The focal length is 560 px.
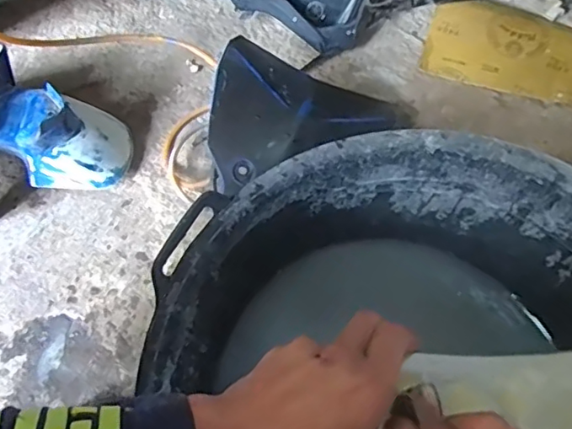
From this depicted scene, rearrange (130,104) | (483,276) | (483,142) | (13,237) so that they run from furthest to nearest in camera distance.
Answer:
(130,104)
(13,237)
(483,276)
(483,142)

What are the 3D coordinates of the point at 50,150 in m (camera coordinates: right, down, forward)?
(-0.286, -0.077, 0.648)

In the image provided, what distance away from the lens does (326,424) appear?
11.49 inches

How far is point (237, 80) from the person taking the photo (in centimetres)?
68.6

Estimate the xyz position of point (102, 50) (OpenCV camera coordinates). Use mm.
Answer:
(-281, -252, 825)

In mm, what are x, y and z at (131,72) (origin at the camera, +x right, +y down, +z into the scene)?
(-232, -213, 816)

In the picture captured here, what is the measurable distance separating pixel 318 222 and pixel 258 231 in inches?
2.91

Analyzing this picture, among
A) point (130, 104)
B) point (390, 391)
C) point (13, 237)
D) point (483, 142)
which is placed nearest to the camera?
point (390, 391)

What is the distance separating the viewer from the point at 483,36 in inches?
32.53

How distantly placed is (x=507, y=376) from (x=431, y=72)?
0.539m

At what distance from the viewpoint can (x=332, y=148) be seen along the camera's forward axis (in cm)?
55.2

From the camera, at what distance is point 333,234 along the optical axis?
2.066 feet

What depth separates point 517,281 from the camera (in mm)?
620

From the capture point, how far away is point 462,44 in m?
0.822

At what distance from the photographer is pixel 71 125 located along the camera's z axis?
661mm

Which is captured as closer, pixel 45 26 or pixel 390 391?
pixel 390 391

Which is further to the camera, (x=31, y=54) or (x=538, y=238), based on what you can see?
(x=31, y=54)

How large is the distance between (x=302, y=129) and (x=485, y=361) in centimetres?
38.9

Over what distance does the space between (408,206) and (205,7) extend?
1.558 ft

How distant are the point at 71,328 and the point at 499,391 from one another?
1.599 feet

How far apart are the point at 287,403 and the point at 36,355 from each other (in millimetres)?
465

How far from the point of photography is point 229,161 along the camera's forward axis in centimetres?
67.4

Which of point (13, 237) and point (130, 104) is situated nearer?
point (13, 237)
